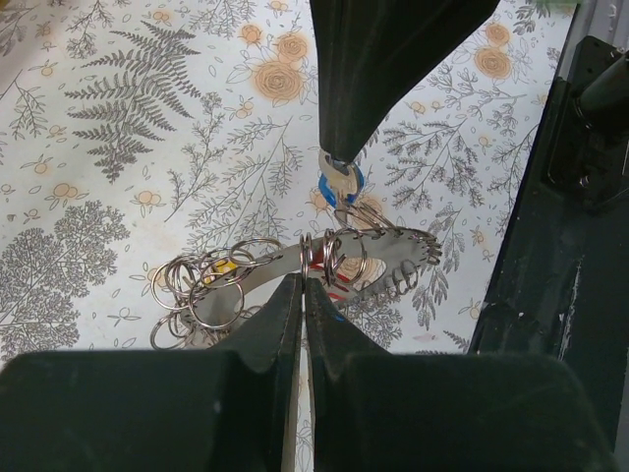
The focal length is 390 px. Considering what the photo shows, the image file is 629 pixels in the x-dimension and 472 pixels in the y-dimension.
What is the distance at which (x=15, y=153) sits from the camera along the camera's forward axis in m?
0.28

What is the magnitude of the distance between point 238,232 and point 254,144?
7.8 centimetres

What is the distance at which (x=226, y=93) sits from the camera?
1.073 feet

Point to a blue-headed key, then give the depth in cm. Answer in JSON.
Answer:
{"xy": [342, 183], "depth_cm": 17.4}

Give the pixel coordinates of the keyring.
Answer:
(398, 246)

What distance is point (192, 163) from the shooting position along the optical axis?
30.3 centimetres

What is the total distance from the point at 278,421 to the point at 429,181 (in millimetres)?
305

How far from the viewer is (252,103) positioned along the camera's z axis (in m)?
0.33

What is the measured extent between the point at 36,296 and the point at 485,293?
0.33m

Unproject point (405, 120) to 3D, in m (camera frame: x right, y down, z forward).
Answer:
(0.089, -0.107, 0.346)

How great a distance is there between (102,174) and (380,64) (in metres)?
0.24

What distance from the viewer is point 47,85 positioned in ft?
1.00

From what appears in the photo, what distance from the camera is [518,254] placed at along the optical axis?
32.2 cm

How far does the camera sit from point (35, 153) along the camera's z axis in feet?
0.94

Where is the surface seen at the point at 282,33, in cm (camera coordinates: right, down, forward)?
(-2.3, -19.1, 35.6)

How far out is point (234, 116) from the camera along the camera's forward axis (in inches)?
12.65

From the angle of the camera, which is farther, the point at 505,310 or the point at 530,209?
the point at 530,209

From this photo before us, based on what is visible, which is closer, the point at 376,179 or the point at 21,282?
the point at 21,282
